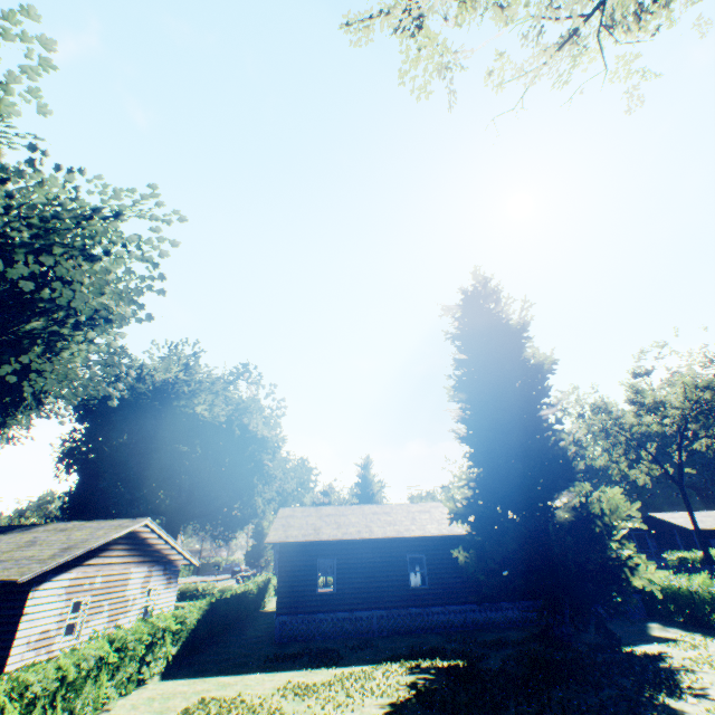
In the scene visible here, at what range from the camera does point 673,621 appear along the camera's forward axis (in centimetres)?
1859

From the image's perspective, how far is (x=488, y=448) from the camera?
1941cm

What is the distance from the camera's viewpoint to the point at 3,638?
12383 millimetres

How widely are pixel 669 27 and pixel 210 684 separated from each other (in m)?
25.1

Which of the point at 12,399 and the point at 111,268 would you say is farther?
the point at 12,399

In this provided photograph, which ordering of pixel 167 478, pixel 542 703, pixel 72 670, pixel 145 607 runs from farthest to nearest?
1. pixel 167 478
2. pixel 145 607
3. pixel 542 703
4. pixel 72 670

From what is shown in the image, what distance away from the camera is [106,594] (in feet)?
53.6

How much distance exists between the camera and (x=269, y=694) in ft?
37.7

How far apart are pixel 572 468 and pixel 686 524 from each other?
1815 inches

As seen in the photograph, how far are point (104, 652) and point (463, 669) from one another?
463 inches

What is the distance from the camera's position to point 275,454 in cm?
3488

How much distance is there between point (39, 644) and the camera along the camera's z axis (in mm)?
13141

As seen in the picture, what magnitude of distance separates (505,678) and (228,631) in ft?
53.5

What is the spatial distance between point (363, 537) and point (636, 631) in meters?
13.5

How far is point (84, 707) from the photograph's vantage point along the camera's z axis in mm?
9672

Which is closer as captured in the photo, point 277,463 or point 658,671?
point 658,671

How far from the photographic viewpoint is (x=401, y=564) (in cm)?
1984

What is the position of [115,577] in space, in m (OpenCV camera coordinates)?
(-11.45, 10.39, 16.92)

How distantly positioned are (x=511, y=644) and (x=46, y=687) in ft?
54.6

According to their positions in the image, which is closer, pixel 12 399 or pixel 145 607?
pixel 12 399

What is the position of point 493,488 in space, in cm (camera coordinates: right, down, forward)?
(676, 654, 1781)

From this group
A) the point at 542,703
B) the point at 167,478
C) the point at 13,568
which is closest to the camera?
the point at 542,703

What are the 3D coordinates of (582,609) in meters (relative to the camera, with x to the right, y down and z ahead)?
(8.63, 9.66, 13.70)
